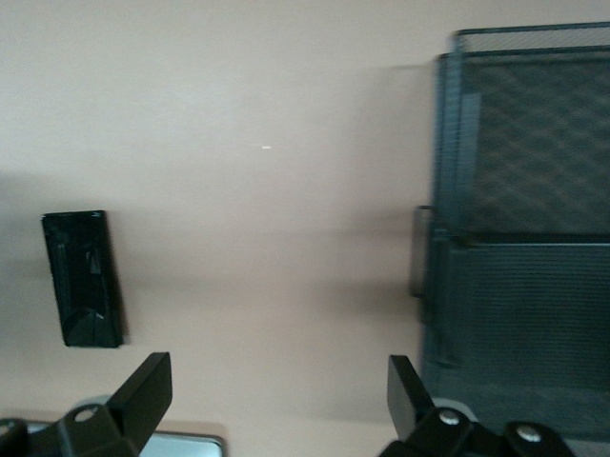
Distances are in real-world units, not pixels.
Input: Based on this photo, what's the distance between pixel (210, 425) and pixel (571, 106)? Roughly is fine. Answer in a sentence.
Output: They're about 49 cm apart.
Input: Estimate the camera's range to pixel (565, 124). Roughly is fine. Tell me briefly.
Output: About 32 cm from the camera.
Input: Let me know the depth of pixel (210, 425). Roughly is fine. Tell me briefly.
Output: Maybe 43 cm.
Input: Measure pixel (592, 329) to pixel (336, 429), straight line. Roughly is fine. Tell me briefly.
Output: 27 cm or so.
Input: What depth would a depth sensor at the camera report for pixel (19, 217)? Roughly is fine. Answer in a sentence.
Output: Pixel (19, 217) sits about 42 cm away.
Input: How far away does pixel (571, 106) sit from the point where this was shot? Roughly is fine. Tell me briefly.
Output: Depth: 31 cm.
